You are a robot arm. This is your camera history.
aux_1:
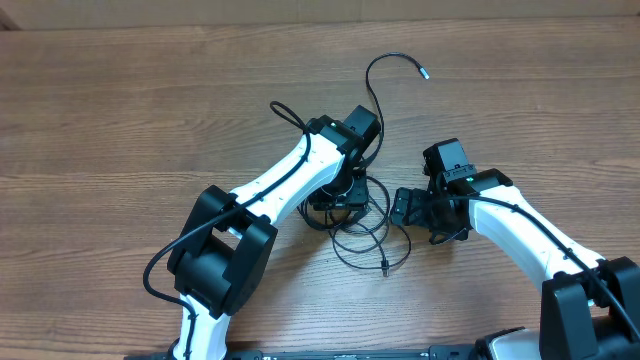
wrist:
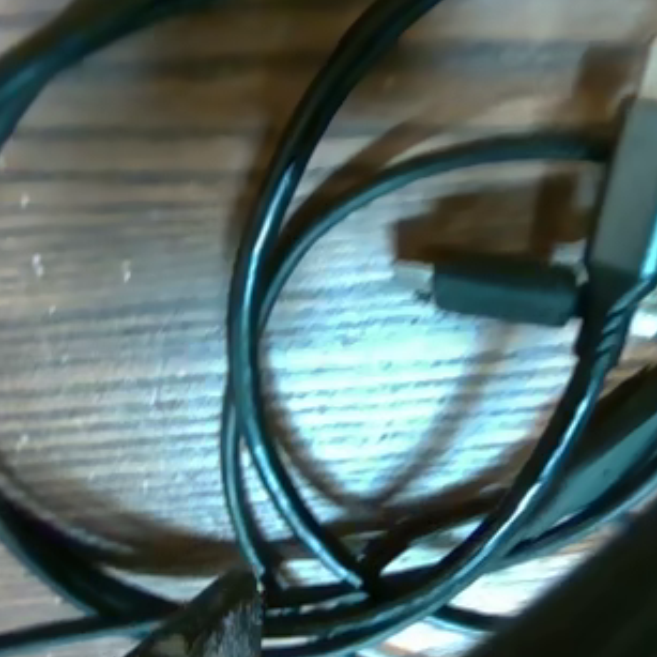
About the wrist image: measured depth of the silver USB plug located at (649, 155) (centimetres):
8.5
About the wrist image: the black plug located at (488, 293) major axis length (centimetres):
2.7
